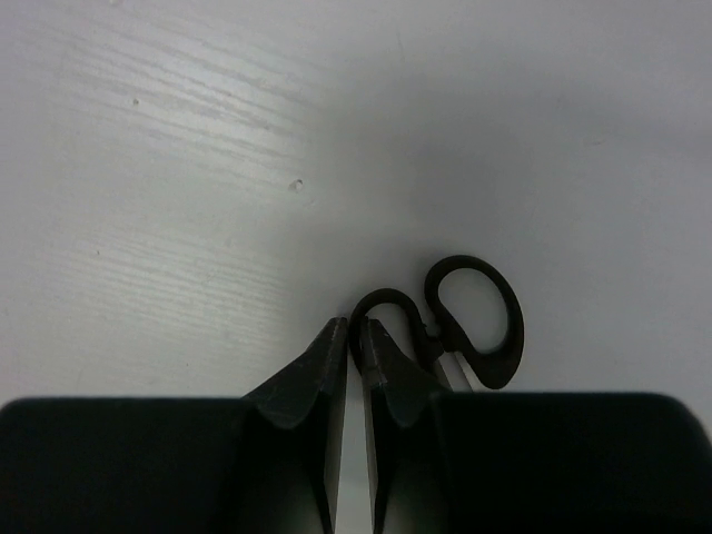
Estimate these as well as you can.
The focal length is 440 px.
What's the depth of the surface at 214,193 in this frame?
Roughly 14 centimeters from the viewpoint.
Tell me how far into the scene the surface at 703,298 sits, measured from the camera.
It's 15 centimeters away.
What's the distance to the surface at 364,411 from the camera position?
About 15 centimeters from the camera.
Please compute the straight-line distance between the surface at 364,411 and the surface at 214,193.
Roughly 9 centimeters.
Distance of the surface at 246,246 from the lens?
Maybe 14 centimeters.
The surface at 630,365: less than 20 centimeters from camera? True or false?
true
